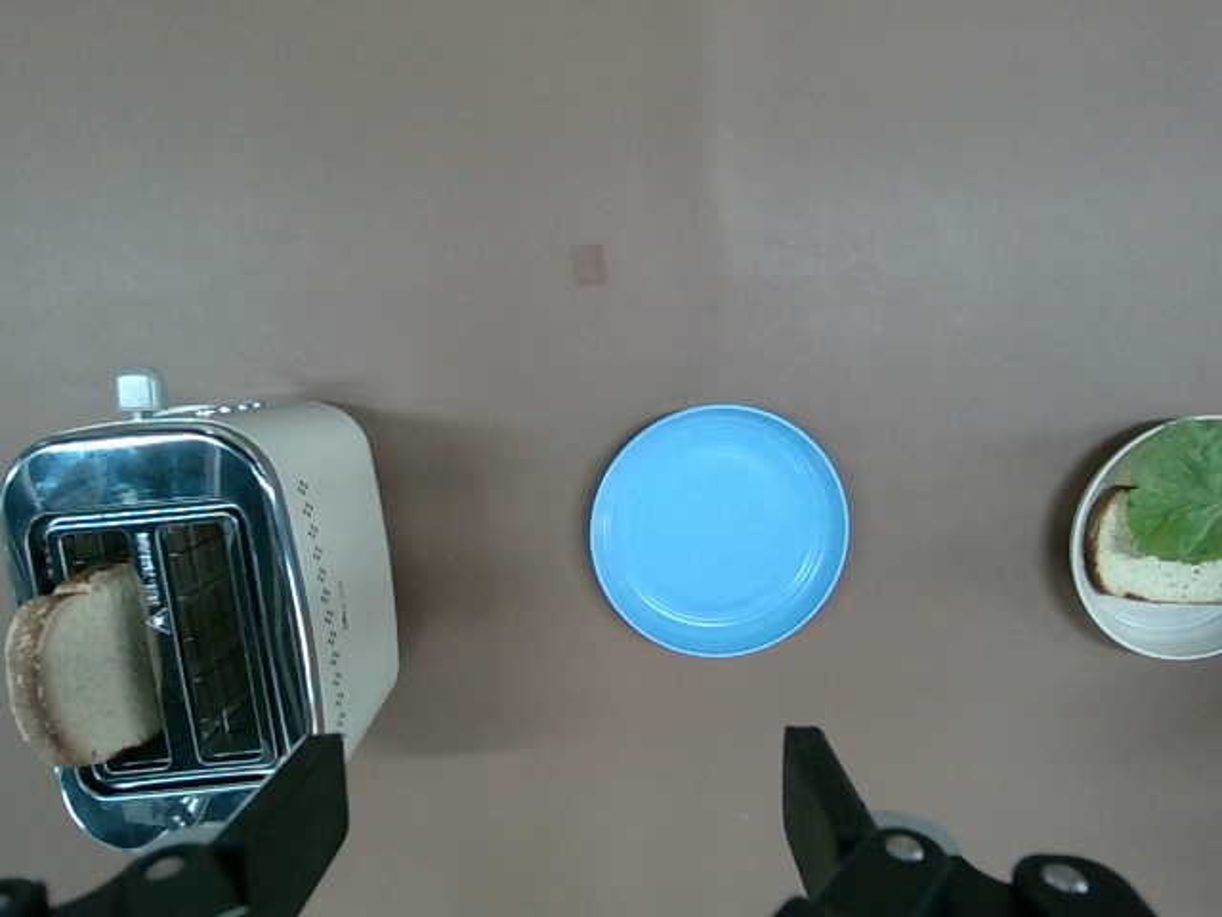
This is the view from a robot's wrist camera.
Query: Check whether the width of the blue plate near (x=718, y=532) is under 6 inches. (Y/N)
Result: N
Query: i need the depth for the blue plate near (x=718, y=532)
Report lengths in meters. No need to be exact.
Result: I'd estimate 0.58 meters.
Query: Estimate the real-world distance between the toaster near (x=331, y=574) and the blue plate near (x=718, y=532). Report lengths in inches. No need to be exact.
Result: Around 11 inches.
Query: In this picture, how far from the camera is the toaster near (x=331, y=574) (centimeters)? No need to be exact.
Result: The camera is 45 centimeters from the toaster near (x=331, y=574).
